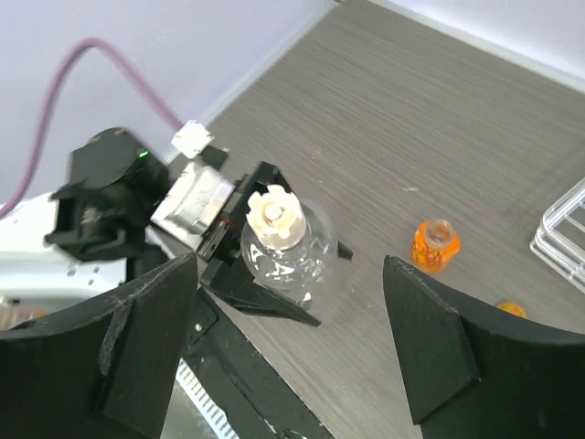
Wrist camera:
Would shifting the orange bottle at pixel 437,242 a little to the left in the picture bring it closer to the cream-white cap at pixel 277,221 there? yes
With x increasing to the right across the image, is the x-coordinate of the cream-white cap at pixel 277,221 less than that of the orange bottle at pixel 437,242? yes
